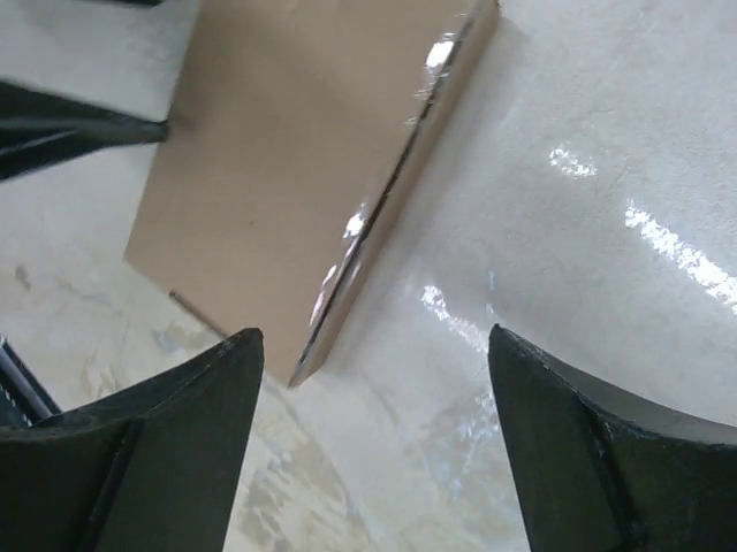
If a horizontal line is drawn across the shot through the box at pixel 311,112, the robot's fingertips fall below it.
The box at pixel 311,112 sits 111 millimeters from the gripper's fingertips.
